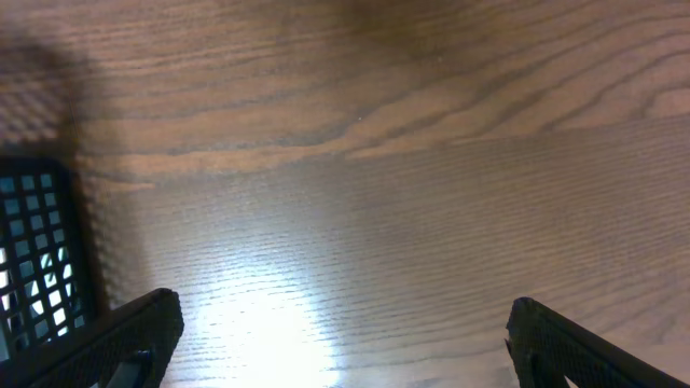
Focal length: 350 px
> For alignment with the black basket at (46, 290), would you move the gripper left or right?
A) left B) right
A)
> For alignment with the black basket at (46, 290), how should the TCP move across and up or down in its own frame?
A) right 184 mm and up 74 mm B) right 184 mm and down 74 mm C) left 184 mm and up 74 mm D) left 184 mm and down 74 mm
D)
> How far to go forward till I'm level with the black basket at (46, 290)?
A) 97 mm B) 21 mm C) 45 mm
A)
